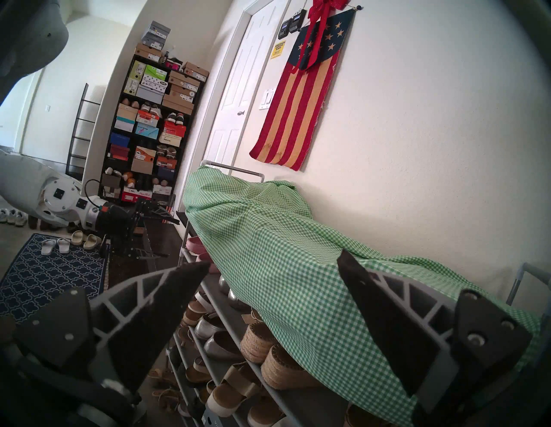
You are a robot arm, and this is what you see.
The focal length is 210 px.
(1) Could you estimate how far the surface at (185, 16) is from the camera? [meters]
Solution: about 1.89 metres
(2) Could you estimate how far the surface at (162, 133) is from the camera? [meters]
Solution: about 1.99 metres
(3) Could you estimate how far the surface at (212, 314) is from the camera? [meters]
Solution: about 0.63 metres
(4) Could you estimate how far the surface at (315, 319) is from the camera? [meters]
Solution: about 0.23 metres
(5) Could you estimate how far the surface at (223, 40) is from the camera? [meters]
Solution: about 1.92 metres
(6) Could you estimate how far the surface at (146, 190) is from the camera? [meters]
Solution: about 2.07 metres
